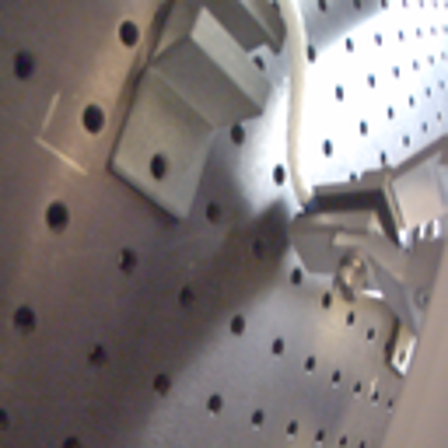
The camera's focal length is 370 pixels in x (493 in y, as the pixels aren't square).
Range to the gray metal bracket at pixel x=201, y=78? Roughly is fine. 104 mm
